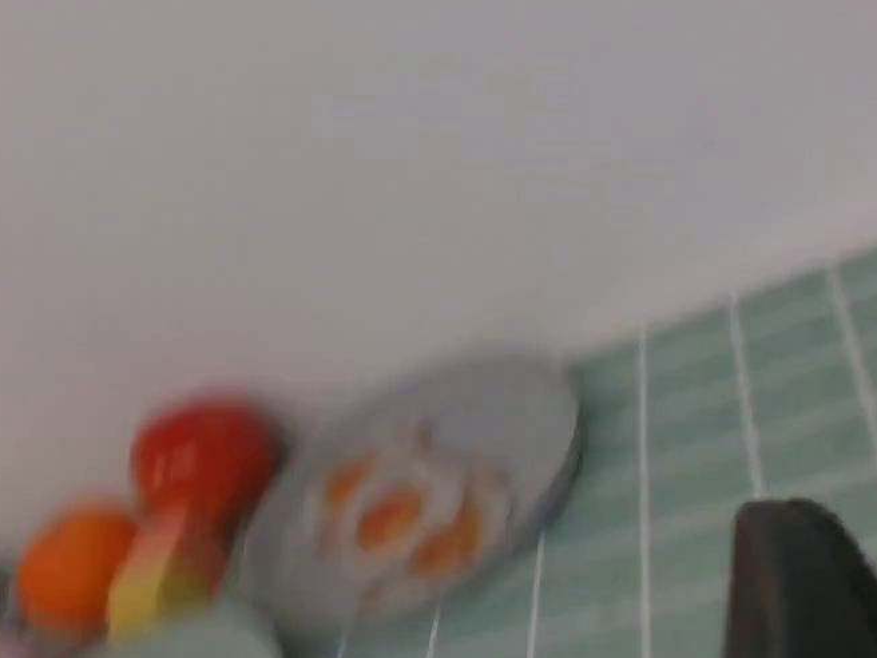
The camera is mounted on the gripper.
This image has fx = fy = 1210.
1. Tell me how wide the orange located at (75,555) is. Measure in centimetres. Leave out the unit.
4.9
2. Give me the range from the camera to the orange located at (75,555). Measure in centimetres. Leave out the unit.
63.3
